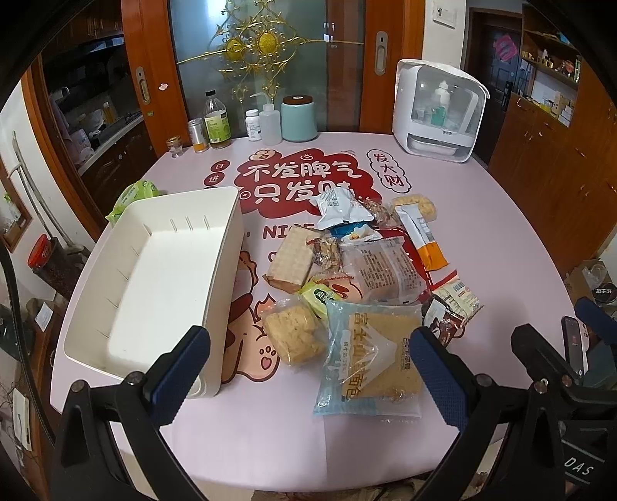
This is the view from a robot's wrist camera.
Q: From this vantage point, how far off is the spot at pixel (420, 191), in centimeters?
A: 49.2 centimeters.
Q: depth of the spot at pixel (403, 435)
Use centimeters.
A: 20.9 centimeters.
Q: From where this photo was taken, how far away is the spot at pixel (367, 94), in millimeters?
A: 618 millimeters.
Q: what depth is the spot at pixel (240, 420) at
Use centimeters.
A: 22.9 centimeters.
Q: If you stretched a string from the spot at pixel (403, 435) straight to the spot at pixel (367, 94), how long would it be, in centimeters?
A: 86.3 centimeters.
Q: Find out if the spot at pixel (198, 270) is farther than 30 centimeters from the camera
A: Yes.
